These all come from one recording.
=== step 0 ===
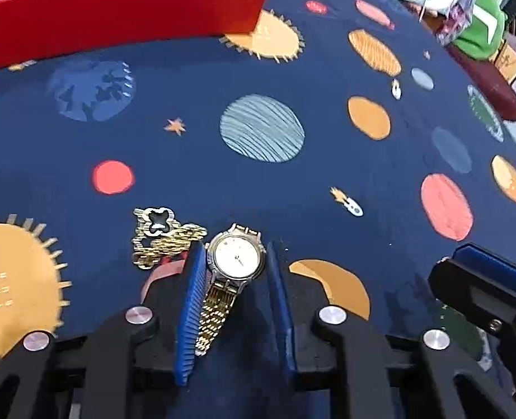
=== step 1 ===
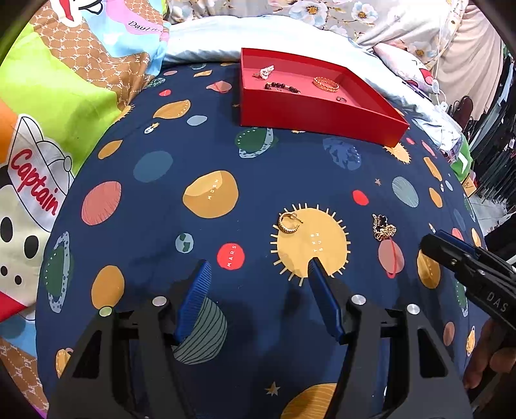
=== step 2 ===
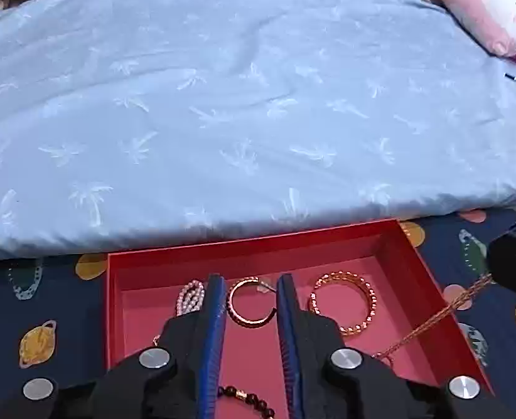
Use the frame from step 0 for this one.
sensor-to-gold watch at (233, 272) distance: 12.4 cm
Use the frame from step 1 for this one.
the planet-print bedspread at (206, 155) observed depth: 18.3 cm
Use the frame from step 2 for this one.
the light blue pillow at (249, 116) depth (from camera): 43.0 cm
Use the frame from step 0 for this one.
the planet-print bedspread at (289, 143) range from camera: 19.4 cm
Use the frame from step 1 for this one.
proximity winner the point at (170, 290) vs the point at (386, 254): The point at (170, 290)
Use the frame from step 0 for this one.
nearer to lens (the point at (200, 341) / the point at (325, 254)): The point at (200, 341)
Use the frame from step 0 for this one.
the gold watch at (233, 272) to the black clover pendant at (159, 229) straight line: 4.5 cm
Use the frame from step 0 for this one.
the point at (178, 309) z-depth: 8.7 cm
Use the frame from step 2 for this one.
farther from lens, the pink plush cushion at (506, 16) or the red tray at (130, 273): The pink plush cushion
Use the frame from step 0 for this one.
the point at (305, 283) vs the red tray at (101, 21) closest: The point at (305, 283)
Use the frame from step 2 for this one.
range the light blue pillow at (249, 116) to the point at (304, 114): 6.6 cm
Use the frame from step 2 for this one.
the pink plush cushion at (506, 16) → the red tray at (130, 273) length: 101.6 cm
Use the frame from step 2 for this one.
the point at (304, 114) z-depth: 44.5 cm
